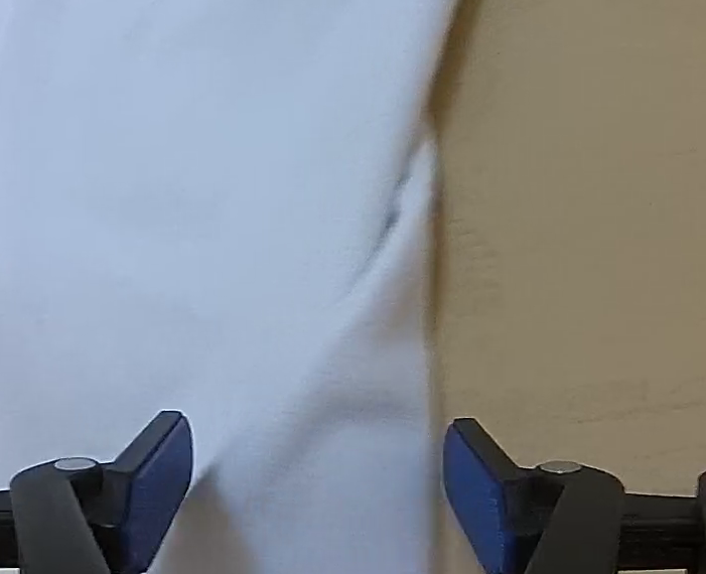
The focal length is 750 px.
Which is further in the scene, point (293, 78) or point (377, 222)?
point (293, 78)

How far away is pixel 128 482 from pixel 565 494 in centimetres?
6.1

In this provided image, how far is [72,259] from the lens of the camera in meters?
0.228

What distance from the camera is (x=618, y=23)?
0.234 metres

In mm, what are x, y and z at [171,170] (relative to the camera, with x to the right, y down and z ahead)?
(-59, -38, 241)

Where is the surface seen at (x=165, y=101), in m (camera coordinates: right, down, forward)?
(-0.066, -0.066, 0.260)

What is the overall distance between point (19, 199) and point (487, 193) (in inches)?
6.32

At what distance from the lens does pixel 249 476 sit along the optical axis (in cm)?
17.1

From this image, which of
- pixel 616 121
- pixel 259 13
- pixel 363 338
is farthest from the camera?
pixel 259 13

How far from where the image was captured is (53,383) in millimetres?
208

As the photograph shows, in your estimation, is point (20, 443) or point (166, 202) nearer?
point (20, 443)

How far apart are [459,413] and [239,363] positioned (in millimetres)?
58

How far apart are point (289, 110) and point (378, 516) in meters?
0.130

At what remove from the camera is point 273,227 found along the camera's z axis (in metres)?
0.214

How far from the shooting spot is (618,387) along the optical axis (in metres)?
0.181

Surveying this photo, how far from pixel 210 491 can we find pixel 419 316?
65 mm

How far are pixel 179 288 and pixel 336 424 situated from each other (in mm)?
68

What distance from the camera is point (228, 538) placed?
0.168 m

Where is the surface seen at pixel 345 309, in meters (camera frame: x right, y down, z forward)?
(-0.002, 0.005, 0.184)

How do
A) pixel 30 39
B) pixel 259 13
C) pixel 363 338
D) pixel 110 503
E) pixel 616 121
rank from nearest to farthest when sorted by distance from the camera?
pixel 110 503 → pixel 363 338 → pixel 616 121 → pixel 259 13 → pixel 30 39

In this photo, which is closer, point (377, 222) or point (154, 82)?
point (377, 222)

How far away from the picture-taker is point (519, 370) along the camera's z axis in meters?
0.192

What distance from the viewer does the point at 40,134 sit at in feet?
0.888
